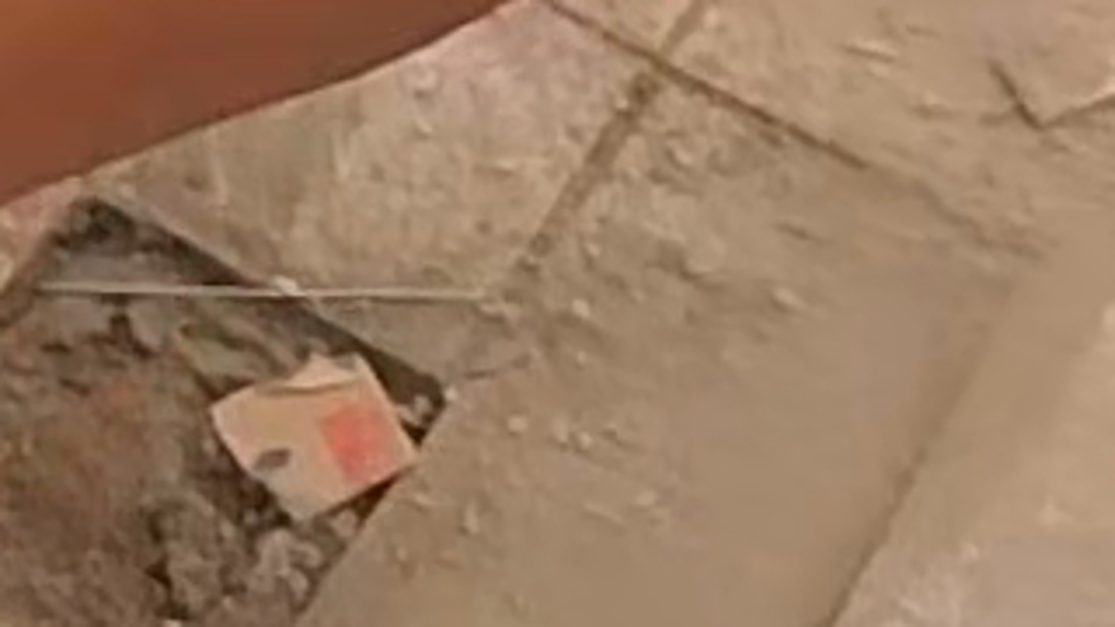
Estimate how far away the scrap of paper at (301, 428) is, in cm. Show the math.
Edges: (241, 470), (387, 392)
Actual size ≈ 3.9 cm
Apparent size = √((387 - 241)² + (470 - 392)²) = 166 px
Focal length ≈ 2190 px
Depth = focal length × actual size / apparent size = 2190 × 3.9 / 166 = 51.5 cm
